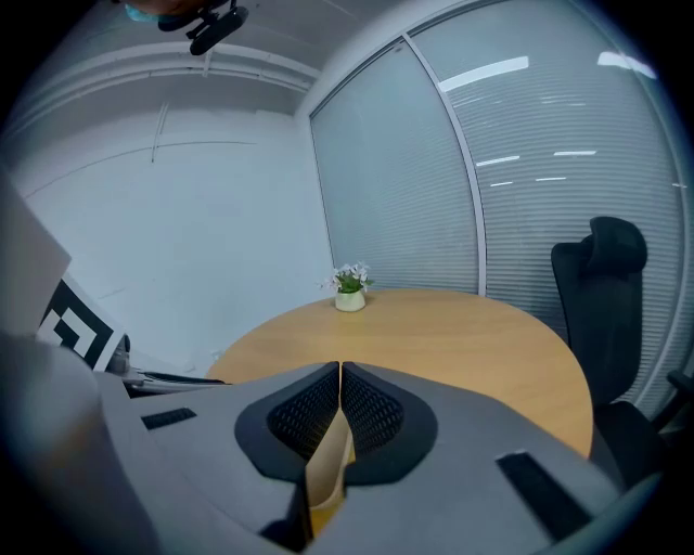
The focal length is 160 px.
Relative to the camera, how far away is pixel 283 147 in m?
1.237

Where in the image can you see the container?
(326,467)

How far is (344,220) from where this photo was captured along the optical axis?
45.78 inches

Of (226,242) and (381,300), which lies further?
(226,242)

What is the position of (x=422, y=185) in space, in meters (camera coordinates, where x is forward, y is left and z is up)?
(0.721, -0.382, 0.471)

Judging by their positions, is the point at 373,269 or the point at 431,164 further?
the point at 373,269

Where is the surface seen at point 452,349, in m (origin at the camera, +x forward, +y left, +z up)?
(0.318, -0.241, -0.160)

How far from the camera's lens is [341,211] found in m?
1.165

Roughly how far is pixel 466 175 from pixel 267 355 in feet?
3.358

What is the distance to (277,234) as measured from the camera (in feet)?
4.055

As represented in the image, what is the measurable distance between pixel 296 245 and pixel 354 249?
1.687 ft

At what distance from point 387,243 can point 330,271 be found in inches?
25.23

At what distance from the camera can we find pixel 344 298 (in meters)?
0.649

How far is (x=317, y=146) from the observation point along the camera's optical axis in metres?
1.172

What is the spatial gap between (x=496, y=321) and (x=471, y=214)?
48.7cm

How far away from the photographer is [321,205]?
4.220 ft

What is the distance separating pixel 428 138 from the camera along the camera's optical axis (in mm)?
614
